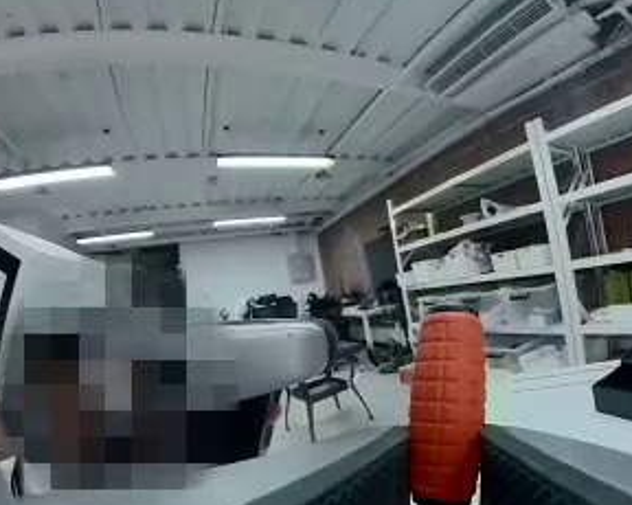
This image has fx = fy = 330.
(1) please estimate depth for the point at (189, 40)
Solution: It's about 7.0 ft away.
(2) Depth estimate for the point at (551, 363), please.
Solution: 5.9 ft or so.
(3) How far does the camera sit from the point at (439, 126)?
Solution: Roughly 12.4 ft from the viewpoint.
(4) i need the depth for the point at (516, 80)
Solution: Roughly 7.3 ft from the viewpoint.
(5) If I'm looking through this camera, how far away is the point at (363, 211)?
Solution: That's 19.1 ft.
(6) Is the point at (494, 137) less than 13 ft out from the lens? (yes/no)
Solution: Yes.
